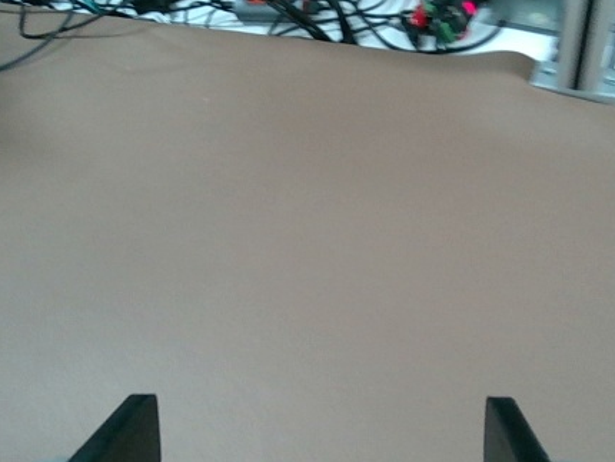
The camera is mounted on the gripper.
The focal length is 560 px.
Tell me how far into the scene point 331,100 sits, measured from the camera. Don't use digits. fifty-five centimetres
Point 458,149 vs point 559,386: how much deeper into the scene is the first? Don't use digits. fifteen centimetres
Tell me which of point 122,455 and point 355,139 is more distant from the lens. point 355,139
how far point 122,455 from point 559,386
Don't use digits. twenty-eight centimetres
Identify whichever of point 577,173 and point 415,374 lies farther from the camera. point 577,173
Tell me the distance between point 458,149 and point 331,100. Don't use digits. fifteen centimetres
